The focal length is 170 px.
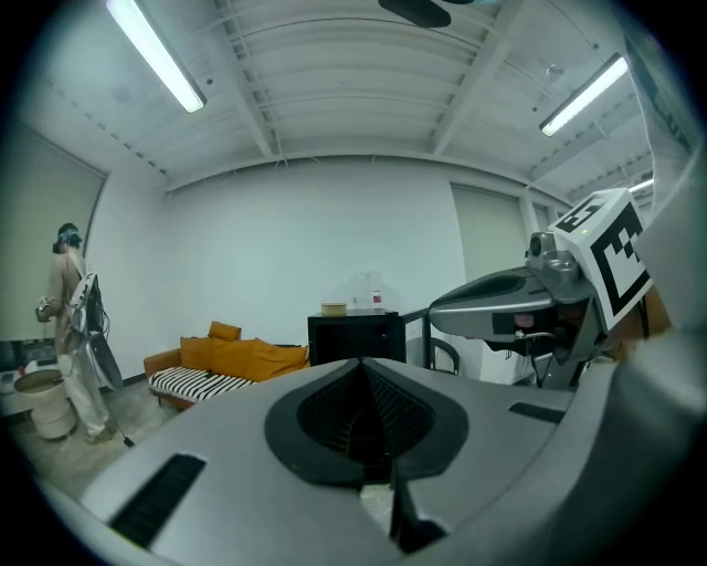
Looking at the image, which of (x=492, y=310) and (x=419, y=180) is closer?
(x=492, y=310)

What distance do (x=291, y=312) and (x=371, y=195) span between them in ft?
4.948

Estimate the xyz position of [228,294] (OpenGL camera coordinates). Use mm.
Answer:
(-1386, -145, -1558)

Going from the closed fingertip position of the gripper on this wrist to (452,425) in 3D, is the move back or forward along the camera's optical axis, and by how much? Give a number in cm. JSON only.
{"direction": "back", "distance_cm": 6.6}

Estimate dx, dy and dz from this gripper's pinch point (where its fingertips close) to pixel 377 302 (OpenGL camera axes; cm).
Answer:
(19.8, -14.5, -144.5)

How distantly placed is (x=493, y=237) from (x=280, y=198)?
276.9cm

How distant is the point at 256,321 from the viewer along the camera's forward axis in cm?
154.7

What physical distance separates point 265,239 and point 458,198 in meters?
2.427

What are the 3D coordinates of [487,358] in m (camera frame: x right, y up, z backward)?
(1.211, -0.710, -1.210)

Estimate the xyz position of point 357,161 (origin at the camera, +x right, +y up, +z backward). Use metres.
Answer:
(0.024, 1.444, -1.762)

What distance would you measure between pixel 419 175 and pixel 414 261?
112.7cm

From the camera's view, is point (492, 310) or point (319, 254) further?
point (319, 254)

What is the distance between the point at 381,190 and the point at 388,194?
8.4 centimetres

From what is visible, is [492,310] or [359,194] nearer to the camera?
[492,310]

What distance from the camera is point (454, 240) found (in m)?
1.721

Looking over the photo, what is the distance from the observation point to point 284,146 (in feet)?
5.102

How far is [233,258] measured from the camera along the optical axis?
1.599 metres

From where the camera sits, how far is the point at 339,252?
1644 millimetres

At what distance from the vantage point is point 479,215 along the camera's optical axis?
1.875 meters

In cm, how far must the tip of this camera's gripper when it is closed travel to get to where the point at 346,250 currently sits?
158.4

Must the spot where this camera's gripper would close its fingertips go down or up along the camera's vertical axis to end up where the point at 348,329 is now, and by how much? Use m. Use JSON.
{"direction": "down", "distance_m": 0.162}

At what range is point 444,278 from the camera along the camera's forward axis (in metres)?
1.667

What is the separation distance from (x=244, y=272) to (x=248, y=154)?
57.06 inches

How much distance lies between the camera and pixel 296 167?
1722 mm

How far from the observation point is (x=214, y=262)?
1.581 meters
